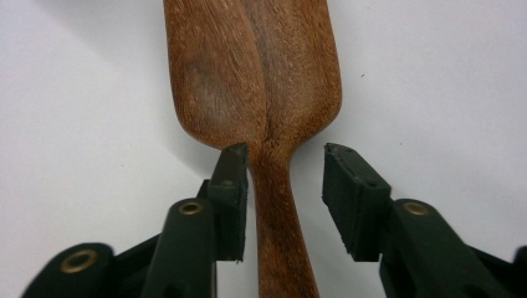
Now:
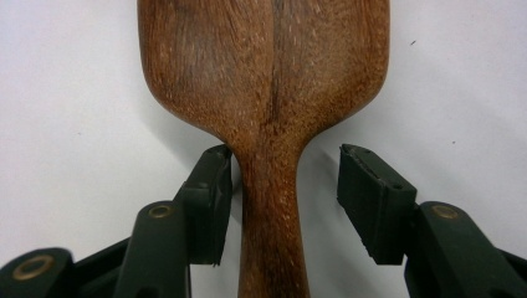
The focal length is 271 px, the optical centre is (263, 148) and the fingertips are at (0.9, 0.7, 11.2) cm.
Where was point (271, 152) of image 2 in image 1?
[271, 160]
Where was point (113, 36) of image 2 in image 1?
[142, 92]
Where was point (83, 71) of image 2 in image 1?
[121, 118]
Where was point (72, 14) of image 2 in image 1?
[109, 78]
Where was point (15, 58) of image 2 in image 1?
[68, 114]
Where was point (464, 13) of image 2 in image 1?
[395, 51]
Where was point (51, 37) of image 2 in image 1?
[95, 96]
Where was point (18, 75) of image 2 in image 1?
[71, 125]
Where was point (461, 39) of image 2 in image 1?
[396, 70]
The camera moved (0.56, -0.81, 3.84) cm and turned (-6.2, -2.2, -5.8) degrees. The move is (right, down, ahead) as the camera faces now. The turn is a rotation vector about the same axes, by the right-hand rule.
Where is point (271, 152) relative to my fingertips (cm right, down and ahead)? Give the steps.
In image 1: (271, 160)
Lens distortion: small
With the camera's turn undone = (271, 160) rotated by (6.2, 2.2, 5.8) degrees = (282, 132)
Parallax in y = 132 − 152 = -20 px
Pixels from centre = 132 − 148 = -16 px
Depth = (focal length × move down − pixels from centre × move ahead) ÷ parallax = (271 × (-0.81) − (-16) × 3.84) ÷ (-20) = (-219.51 − (-61.44)) ÷ (-20) = -158.07 ÷ (-20) = 7.9 cm
Right of the camera = (x − centre x) × depth ÷ focal length = (271 − 263) × 7.9 ÷ 271 = 0.2 cm
Down from the camera = (y − centre y) × depth ÷ focal length = (152 − 148) × 7.9 ÷ 271 = 0.1 cm
Offset = (right, down, depth) − fingertips = (0.2, 0.1, 7.9) − (0.9, 0.7, 11.2) = (-0.7, -0.6, -3.3) cm
Between the fingers? maybe
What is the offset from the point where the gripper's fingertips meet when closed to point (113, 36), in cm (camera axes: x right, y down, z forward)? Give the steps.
In image 1: (142, 92)
Lens distortion: small
With the camera's turn undone = (142, 92) rotated by (6.2, 2.2, 5.8) degrees = (159, 50)
Parallax in x = 159 − 113 = 46 px
Pixels from centre = 159 − 263 = -104 px
Depth = (focal length × move right − pixels from centre × move ahead) ÷ parallax = (271 × 0.56 − (-104) × 3.84) ÷ 46 = (151.76 − (-399.36)) ÷ 46 = 551.12 ÷ 46 = 12.0 cm
Right of the camera = (x − centre x) × depth ÷ focal length = (113 − 263) × 12.0 ÷ 271 = -6.6 cm
Down from the camera = (y − centre y) × depth ÷ focal length = (36 − 148) × 12.0 ÷ 271 = -5.0 cm
Offset = (right, down, depth) − fingertips = (-6.6, -5.0, 12.0) − (0.9, 0.7, 11.2) = (-7.5, -5.7, 0.8) cm
Between the fingers? no
